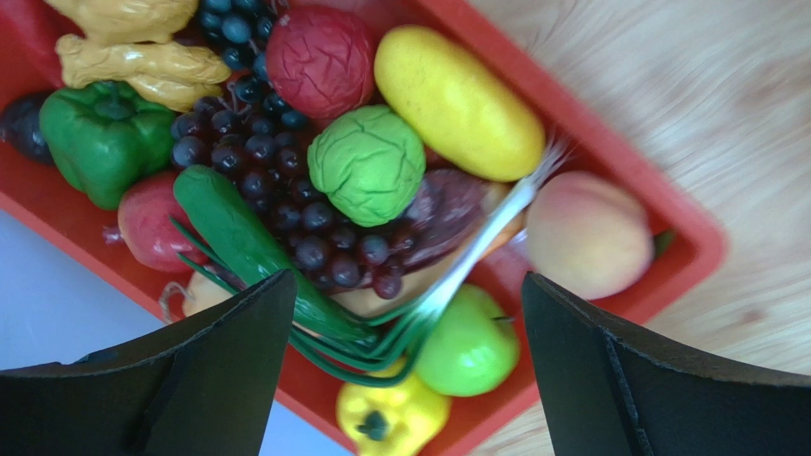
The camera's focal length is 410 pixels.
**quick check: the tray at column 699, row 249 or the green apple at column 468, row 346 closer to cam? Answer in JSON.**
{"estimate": "tray"}

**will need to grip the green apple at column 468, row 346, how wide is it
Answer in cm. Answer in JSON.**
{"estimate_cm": 6.3}

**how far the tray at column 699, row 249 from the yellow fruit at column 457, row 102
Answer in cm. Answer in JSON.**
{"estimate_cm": 15.1}

